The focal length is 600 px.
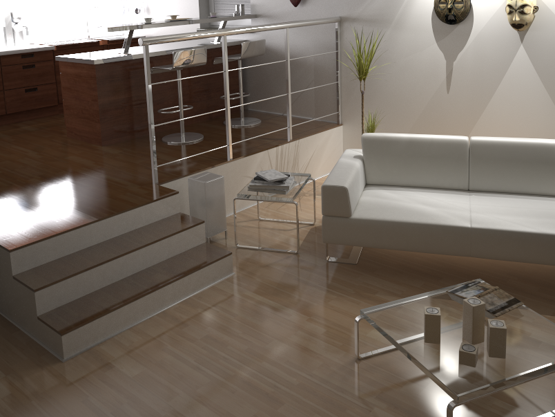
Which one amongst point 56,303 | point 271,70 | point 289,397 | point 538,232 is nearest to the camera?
point 289,397

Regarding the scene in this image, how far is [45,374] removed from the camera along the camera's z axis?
3092mm

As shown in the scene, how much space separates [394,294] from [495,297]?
0.76 m

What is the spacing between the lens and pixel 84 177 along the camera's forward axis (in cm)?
454

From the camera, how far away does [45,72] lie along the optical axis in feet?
21.5

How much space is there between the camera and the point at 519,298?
3.68 m

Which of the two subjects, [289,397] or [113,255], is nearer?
[289,397]

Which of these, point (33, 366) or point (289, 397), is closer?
point (289, 397)

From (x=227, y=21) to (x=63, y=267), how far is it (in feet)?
13.6

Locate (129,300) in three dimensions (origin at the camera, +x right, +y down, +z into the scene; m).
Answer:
(-0.81, 0.50, 3.43)

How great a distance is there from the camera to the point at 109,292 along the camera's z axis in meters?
3.52

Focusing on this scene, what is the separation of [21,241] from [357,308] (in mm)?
1934

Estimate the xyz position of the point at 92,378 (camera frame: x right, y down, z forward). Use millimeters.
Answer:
(-892, 801, 3056)

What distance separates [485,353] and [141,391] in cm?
154

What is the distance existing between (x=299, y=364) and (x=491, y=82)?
293 centimetres

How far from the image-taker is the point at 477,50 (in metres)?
4.83

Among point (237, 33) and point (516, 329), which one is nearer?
point (516, 329)

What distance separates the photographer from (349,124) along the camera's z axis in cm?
589

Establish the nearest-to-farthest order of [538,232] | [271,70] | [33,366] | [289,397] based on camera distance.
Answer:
[289,397], [33,366], [538,232], [271,70]

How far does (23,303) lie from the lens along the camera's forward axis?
338 cm

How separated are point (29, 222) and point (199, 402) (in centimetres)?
163

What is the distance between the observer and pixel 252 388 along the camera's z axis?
2.97 metres

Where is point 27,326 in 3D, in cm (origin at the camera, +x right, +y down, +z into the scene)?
(-136, 63, 341)
